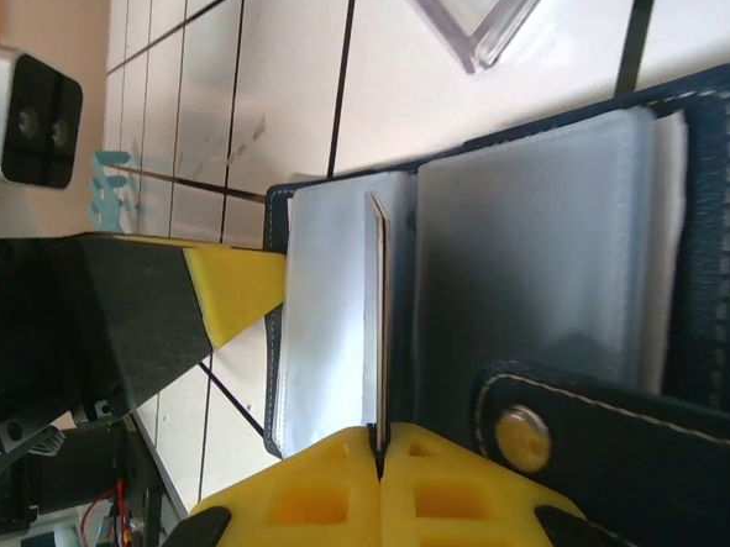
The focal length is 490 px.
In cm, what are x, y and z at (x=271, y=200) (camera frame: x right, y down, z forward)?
(-3.7, -2.9, 19.4)

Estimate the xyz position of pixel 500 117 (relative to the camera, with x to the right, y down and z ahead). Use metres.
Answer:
(0.032, -0.036, 0.113)

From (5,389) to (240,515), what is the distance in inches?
4.61

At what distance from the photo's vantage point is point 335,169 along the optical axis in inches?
6.66

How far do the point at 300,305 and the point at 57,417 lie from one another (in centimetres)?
8.8

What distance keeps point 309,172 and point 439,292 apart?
3.46 inches

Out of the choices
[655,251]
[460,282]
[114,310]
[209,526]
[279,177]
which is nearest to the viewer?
[209,526]

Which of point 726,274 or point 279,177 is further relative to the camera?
point 279,177

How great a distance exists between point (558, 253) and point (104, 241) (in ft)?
0.446

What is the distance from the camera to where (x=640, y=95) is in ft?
0.282

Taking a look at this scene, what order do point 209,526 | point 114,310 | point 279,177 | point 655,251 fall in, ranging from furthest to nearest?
point 279,177, point 114,310, point 655,251, point 209,526

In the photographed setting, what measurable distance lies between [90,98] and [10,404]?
1.859ft

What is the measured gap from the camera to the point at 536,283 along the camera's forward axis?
0.310 ft

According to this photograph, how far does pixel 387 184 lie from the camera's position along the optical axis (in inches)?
4.98

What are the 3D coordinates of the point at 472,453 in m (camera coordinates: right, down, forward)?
(0.017, 0.029, 0.078)

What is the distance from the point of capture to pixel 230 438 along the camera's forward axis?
0.245 metres

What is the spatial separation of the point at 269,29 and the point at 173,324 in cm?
13.5

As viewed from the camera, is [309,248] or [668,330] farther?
[309,248]

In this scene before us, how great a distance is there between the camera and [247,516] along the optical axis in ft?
0.202

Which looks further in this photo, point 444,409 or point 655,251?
point 444,409

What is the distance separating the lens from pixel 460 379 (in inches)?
4.35

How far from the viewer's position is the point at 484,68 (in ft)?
0.381

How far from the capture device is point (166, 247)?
0.159 m
